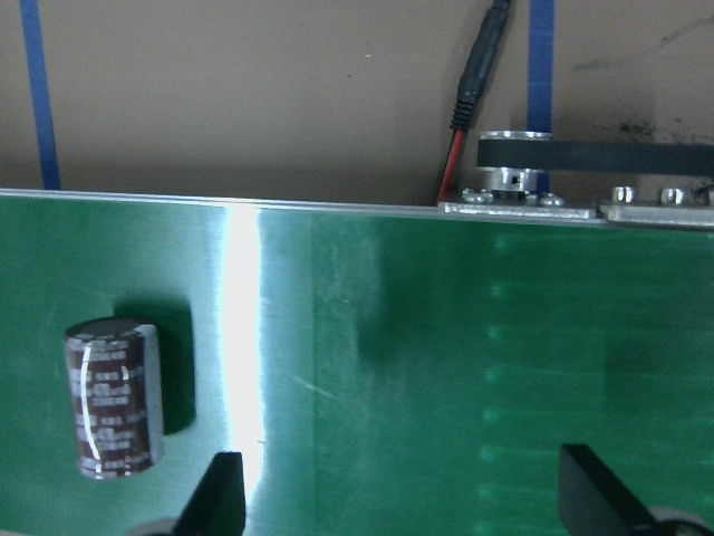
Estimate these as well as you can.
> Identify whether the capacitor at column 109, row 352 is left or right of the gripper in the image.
Left.
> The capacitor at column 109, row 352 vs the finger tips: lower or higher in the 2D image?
Higher.
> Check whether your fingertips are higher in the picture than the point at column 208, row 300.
No.
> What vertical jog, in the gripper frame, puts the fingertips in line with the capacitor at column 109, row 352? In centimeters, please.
2.7 cm up.
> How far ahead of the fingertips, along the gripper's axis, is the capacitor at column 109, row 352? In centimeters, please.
2.5 cm.
